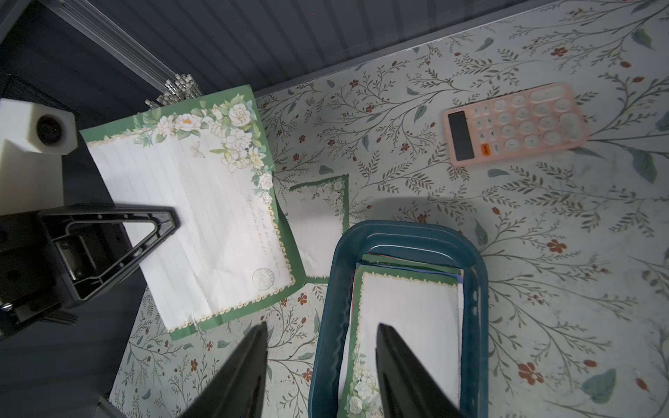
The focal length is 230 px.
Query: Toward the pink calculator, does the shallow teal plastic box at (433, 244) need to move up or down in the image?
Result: up
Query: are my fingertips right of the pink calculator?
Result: no
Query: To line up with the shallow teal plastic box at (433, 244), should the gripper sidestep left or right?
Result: right
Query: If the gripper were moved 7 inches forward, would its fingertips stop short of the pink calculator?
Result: yes
